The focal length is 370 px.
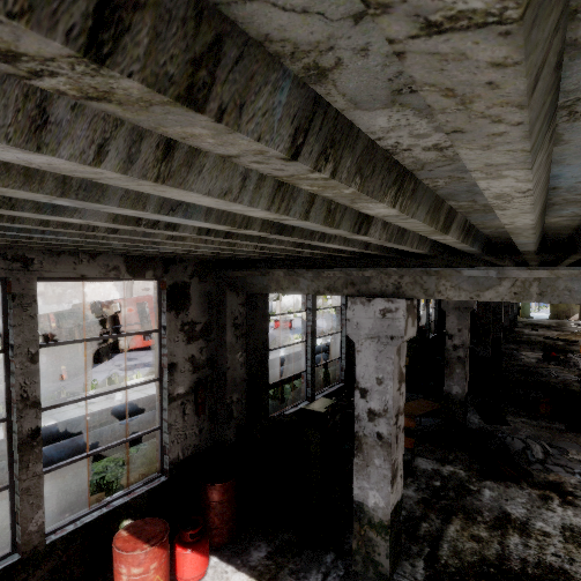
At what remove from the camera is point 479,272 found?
13.7ft

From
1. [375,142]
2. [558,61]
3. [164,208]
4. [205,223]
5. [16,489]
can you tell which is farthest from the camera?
[16,489]

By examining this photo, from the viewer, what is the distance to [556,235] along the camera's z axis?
377cm

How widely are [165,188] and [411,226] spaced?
4.69 feet

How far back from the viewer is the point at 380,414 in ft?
16.1

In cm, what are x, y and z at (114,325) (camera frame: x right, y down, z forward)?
(-965, 194, 2090)

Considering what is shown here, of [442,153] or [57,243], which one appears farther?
[57,243]

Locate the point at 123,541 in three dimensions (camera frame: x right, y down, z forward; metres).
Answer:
(-2.01, 3.03, 4.49)

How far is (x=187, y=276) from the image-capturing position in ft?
20.1

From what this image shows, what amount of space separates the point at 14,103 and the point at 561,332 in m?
36.2

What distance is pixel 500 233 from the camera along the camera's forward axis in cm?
374

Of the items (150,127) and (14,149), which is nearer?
(150,127)

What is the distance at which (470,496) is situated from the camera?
6919 millimetres

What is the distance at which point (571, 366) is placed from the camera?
1696 cm

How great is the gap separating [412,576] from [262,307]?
511 centimetres

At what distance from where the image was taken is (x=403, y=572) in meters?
5.13

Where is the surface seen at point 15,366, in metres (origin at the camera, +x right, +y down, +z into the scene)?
(-3.02, 0.85, 4.21)

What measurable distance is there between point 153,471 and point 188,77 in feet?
30.2

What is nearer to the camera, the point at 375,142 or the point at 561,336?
the point at 375,142

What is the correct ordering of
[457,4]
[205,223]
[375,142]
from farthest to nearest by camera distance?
[205,223] → [375,142] → [457,4]

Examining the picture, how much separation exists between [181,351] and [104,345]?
1487 cm

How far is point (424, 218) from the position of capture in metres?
2.01

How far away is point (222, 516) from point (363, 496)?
7.43 ft
